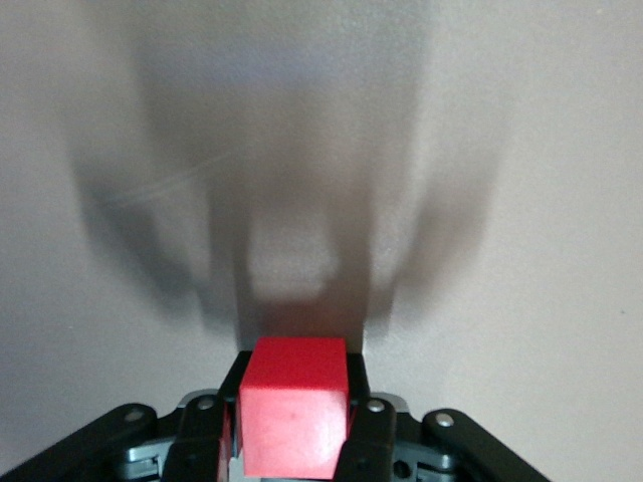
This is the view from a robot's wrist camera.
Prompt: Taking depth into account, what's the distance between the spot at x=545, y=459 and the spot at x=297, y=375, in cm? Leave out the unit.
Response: 13.6

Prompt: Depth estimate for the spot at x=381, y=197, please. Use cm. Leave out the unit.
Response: 13.1

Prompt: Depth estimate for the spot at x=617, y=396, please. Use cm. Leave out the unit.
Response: 16.1

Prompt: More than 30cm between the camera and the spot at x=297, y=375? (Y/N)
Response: N

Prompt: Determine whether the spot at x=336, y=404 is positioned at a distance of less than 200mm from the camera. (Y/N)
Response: Y

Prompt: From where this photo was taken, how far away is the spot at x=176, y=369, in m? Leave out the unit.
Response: 0.161

